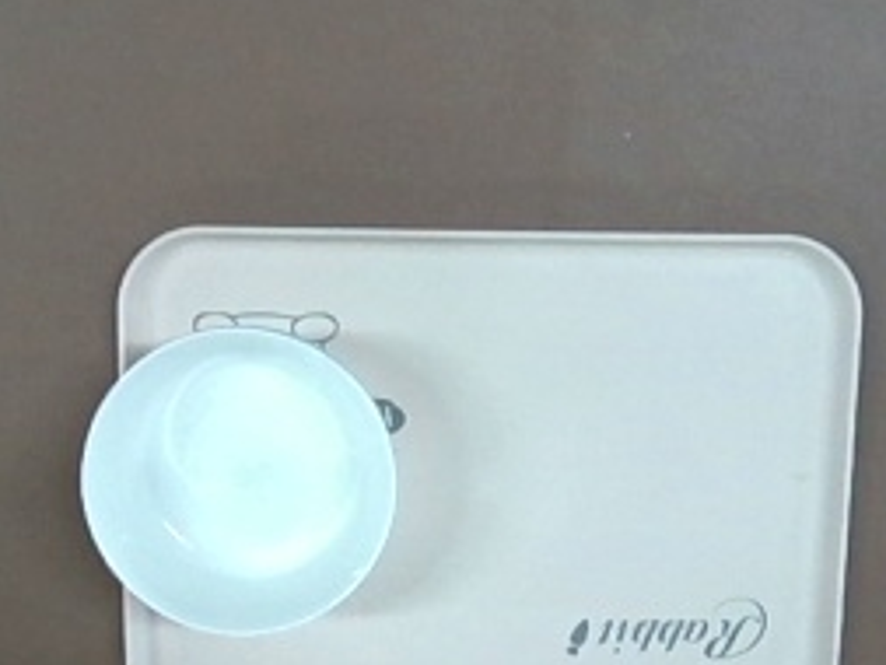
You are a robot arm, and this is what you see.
Find the distance between the white bowl at [243, 477] and the cream tray at [628, 463].
6.4 inches

is the white bowl thinner than 2 inches across
No

Depth to the cream tray, please.
22.6 inches

